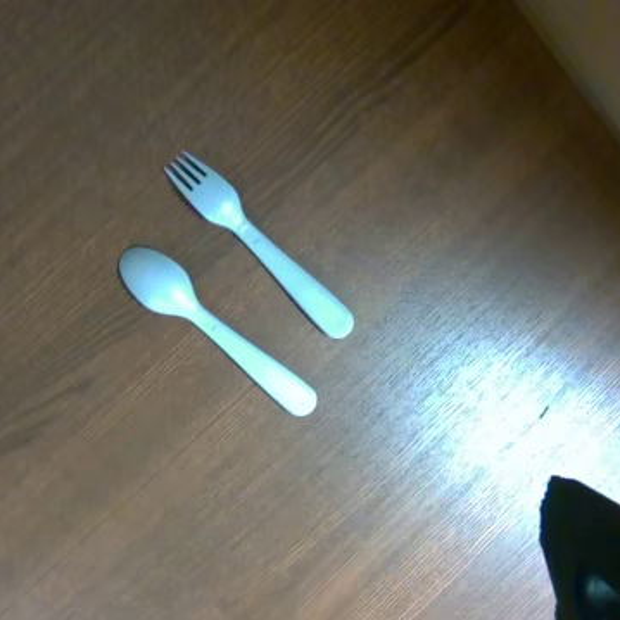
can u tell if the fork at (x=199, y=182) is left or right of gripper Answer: Left
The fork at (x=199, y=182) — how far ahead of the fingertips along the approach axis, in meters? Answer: 0.282 meters
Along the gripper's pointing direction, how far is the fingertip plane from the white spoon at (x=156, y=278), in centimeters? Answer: 25.7 centimeters
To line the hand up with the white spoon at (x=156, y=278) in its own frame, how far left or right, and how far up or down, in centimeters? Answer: Left: 5.6 centimeters; down: 5.8 centimeters
